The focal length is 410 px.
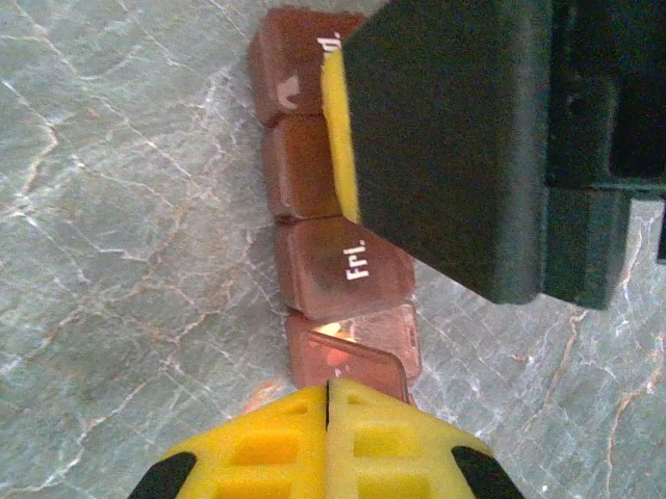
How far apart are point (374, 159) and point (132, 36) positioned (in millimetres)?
83

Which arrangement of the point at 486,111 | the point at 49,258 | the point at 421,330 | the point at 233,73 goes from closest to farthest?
the point at 486,111
the point at 49,258
the point at 233,73
the point at 421,330

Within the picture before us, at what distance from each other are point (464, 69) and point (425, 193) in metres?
0.02

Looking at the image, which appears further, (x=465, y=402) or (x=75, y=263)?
(x=465, y=402)

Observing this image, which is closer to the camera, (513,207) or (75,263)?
(513,207)

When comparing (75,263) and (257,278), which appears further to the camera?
(257,278)

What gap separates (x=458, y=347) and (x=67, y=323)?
5.44 inches

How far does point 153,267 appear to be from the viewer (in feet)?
0.38

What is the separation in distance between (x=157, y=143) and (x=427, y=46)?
8.3cm

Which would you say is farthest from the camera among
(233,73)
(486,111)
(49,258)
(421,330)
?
(421,330)

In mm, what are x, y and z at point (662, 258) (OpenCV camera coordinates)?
(71, 2, 86)

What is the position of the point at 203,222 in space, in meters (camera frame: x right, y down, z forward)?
(-0.037, -0.008, 0.122)

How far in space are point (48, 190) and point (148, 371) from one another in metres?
0.06

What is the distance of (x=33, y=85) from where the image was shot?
0.10 metres

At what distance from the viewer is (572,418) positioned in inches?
7.97

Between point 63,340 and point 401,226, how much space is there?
0.09 m

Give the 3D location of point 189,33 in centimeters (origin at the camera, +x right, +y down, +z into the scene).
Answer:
(-4.0, -6.4, 11.9)

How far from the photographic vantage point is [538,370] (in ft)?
0.62

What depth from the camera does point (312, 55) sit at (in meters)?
0.11

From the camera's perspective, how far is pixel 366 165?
0.08 m

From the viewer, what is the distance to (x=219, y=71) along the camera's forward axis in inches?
4.85

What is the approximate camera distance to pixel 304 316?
0.12 m

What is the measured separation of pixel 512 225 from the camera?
0.07 meters
